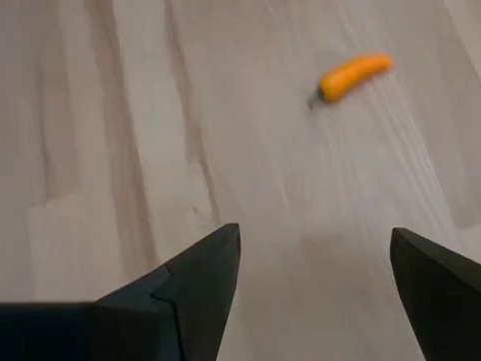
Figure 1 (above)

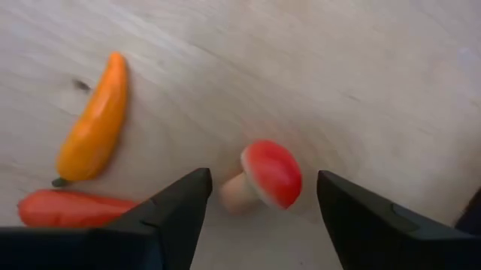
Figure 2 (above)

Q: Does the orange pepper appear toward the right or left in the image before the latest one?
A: right
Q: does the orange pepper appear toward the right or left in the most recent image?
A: left
